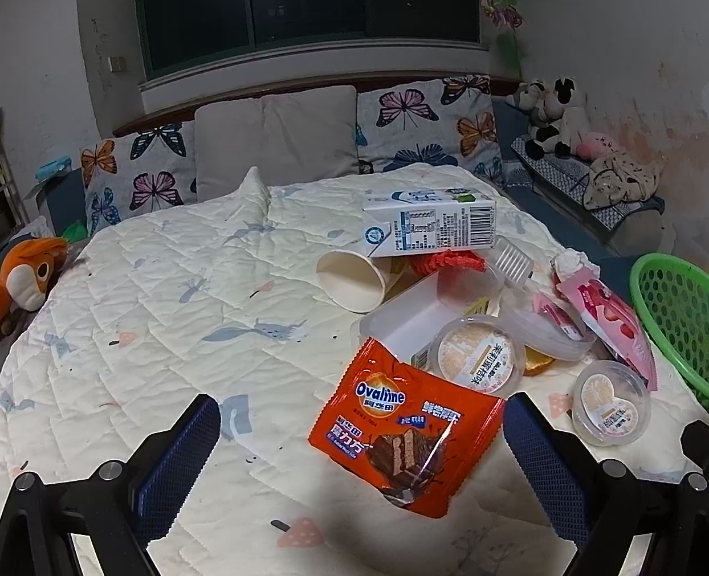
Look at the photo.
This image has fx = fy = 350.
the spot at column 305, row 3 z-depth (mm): 1501
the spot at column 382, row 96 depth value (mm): 1093
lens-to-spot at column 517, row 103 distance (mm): 1213
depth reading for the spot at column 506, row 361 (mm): 233
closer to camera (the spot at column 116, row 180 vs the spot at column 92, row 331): spot at column 92, row 331
